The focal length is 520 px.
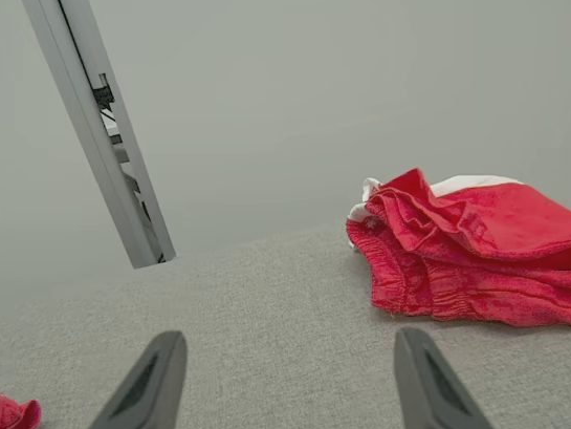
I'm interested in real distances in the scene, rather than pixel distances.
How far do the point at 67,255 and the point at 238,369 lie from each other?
0.513 metres

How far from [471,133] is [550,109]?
0.118 metres

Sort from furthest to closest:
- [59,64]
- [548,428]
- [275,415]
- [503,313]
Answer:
[59,64], [503,313], [275,415], [548,428]

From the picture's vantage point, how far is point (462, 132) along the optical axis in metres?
0.738

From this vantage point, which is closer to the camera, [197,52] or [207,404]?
[207,404]

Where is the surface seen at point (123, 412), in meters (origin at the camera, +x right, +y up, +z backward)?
(-0.026, -0.032, -0.080)

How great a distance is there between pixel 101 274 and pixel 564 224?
59.5cm

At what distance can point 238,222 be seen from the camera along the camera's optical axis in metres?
0.736

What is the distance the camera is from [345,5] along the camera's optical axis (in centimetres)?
65.8

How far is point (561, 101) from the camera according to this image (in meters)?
0.742

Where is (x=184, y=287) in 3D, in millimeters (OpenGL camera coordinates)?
(-75, -55, -382)

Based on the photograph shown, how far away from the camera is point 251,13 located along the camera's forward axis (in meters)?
0.645

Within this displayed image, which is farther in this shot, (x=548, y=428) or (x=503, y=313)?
(x=503, y=313)

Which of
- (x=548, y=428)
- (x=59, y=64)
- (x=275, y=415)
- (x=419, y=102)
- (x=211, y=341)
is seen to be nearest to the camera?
(x=548, y=428)

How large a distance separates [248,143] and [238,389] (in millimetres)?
478

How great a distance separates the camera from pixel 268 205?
2.408ft

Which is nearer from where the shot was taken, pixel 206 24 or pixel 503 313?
pixel 503 313

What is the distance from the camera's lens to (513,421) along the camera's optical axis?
0.213 m

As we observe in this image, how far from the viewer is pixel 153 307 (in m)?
0.361

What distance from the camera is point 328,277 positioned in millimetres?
352

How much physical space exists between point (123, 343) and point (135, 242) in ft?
1.374

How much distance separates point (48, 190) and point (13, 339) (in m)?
0.359

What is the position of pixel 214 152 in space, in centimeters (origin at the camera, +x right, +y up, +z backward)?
(-9.6, 8.1, -69.6)
